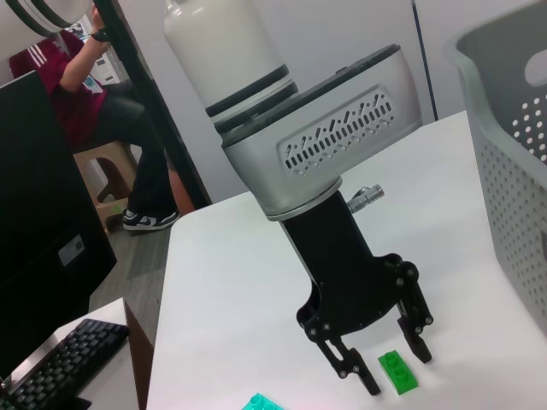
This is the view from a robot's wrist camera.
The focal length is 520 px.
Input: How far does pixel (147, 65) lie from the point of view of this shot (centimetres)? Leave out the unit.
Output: 72.9
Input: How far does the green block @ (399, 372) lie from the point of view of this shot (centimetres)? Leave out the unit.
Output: 36.9
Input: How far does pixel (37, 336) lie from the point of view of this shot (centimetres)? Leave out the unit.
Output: 78.2
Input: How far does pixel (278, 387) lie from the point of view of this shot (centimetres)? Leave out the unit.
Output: 41.1
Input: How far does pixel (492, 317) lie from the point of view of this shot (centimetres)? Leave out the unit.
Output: 39.7
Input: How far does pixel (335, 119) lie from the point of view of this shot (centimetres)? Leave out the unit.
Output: 27.4
